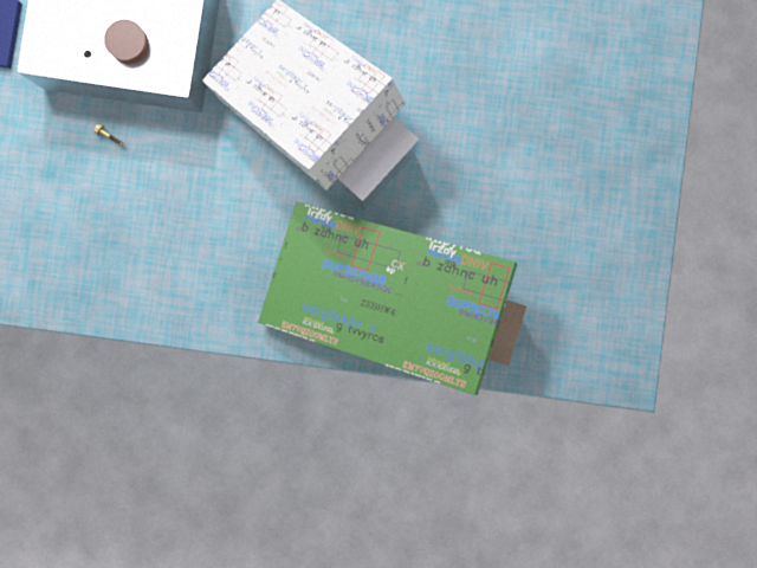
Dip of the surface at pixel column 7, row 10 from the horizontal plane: 0°
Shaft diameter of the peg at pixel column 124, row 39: 39 mm
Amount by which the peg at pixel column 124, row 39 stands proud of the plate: 13 mm
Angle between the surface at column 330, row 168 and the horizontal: 64°
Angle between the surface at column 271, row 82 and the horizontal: 26°
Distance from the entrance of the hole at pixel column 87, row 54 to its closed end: 9 mm
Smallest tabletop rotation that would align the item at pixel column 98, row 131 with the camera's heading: 59°
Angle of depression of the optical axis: 88°
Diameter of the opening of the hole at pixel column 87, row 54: 9 mm
